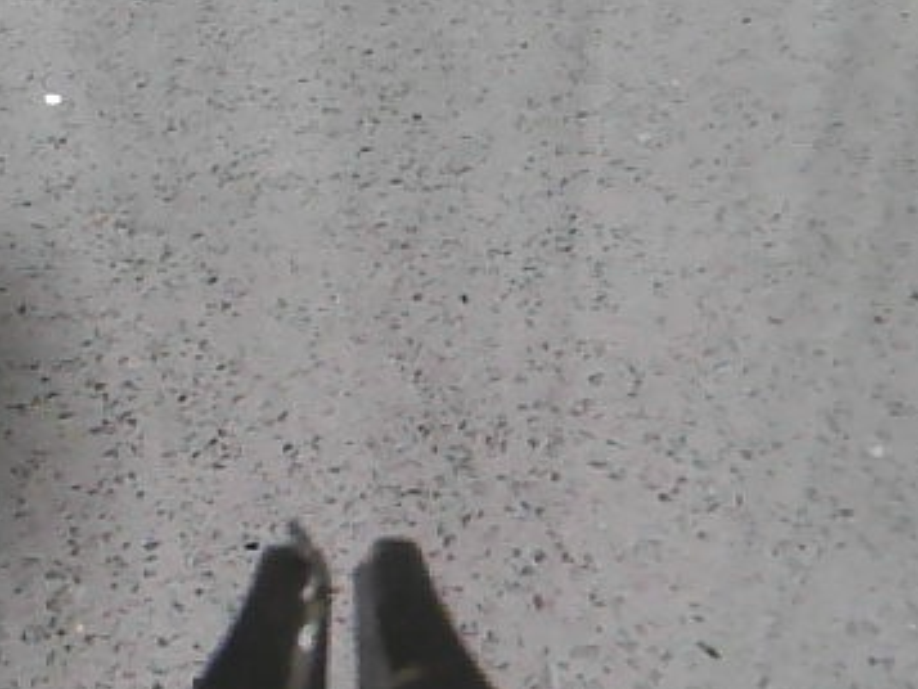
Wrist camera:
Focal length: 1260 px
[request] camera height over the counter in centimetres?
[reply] The camera is at 20.5 cm.
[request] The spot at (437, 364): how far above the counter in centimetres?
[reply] Its height is 0.0 cm.
